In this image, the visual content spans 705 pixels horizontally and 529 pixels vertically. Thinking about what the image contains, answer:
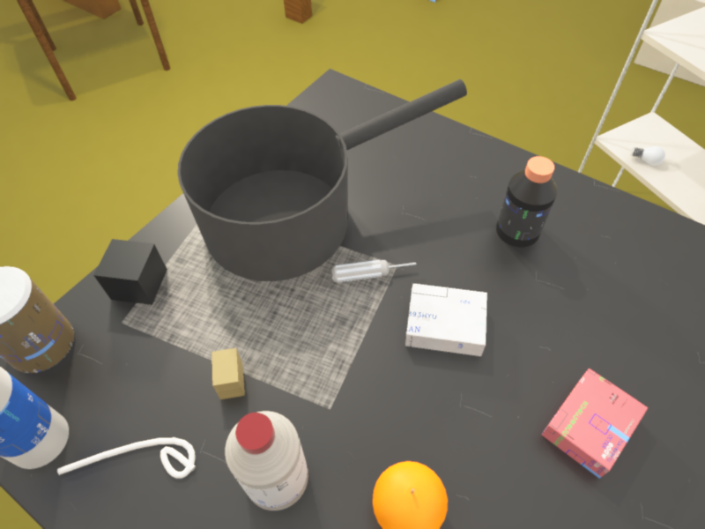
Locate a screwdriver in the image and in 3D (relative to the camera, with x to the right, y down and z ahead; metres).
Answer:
(362, 270), at (0.012, 0.007, 0.670)

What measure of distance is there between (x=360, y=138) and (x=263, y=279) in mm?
211

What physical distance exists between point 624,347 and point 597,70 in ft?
6.23

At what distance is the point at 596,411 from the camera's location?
1.813 ft

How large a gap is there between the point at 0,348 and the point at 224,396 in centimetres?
23.3

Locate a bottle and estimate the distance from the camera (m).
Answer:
(527, 204), 0.646 m

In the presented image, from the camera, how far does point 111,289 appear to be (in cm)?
65.2

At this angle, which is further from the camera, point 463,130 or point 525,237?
point 463,130

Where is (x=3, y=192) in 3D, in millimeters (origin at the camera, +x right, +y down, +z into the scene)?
(-1173, -242, 1848)

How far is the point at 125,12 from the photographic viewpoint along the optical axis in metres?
2.49

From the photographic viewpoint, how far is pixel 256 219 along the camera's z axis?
2.430 ft

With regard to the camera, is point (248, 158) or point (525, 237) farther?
point (248, 158)

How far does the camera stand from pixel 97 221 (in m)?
1.76

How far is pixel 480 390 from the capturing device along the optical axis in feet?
1.96

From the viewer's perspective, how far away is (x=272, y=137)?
74.5 centimetres

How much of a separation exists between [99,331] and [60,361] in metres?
0.05

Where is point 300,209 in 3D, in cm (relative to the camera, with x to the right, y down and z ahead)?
(-7.0, -7.5, 74.9)

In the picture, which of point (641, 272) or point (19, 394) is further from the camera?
point (641, 272)

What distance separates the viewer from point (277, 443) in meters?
0.45
